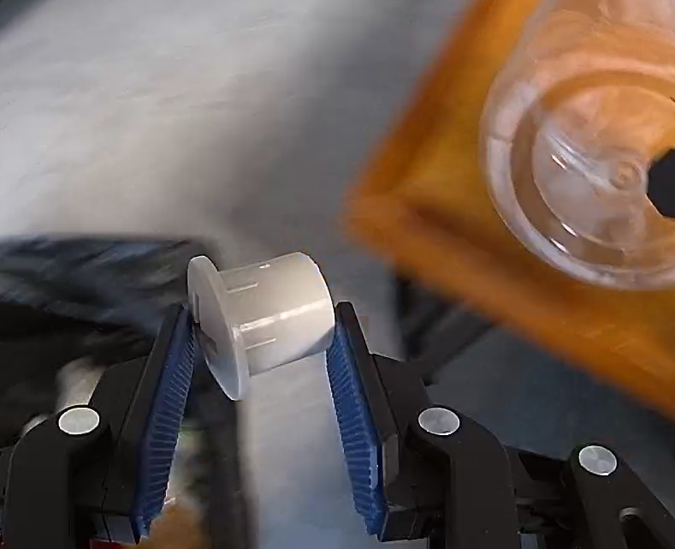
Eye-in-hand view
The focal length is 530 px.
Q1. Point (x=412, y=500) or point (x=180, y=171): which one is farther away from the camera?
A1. Probably point (x=180, y=171).

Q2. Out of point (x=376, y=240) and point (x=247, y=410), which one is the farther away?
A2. I think point (x=247, y=410).

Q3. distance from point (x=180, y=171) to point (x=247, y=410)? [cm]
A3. Looks like 35 centimeters.

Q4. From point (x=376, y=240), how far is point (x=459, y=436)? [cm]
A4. I get 14 centimeters.

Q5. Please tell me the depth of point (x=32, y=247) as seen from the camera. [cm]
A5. Looks like 41 centimeters.

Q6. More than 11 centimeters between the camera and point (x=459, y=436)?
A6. no

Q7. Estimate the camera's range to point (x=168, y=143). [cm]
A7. The camera is 74 centimeters from point (x=168, y=143).

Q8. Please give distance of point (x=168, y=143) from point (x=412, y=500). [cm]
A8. My estimate is 75 centimeters.

